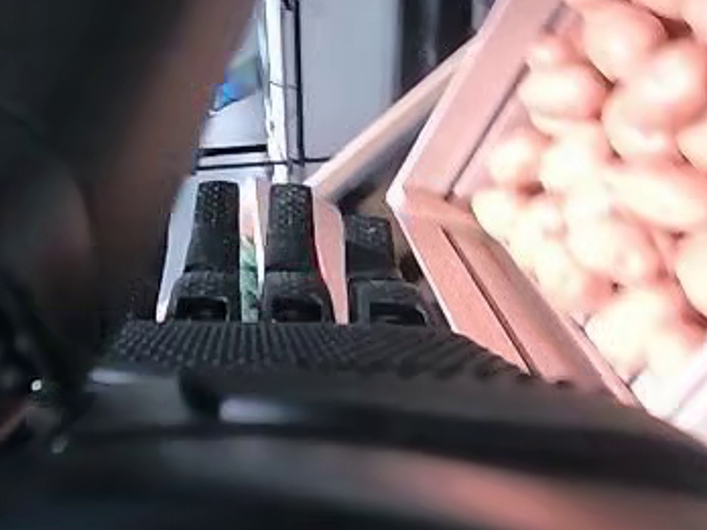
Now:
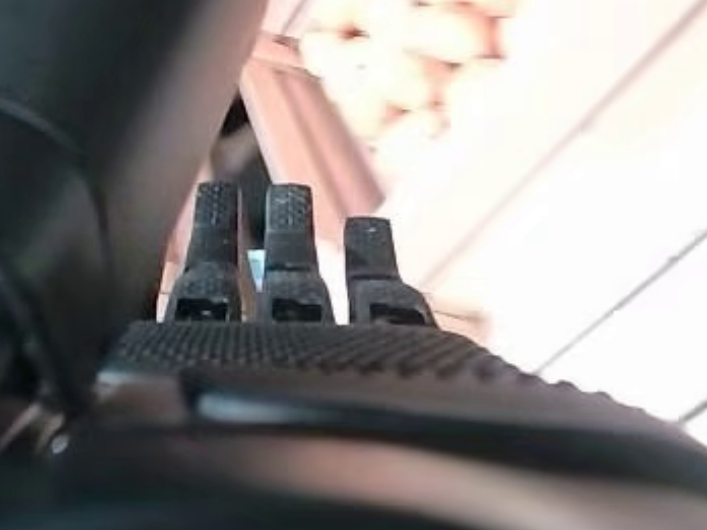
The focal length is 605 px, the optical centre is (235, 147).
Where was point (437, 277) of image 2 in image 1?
out of view
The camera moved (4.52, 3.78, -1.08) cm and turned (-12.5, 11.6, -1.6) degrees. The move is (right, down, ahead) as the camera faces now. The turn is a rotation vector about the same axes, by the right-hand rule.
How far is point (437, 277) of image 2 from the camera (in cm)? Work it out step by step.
Same point in image 1: out of view, so can't triangulate
Estimated depth ≈ 48.3 cm
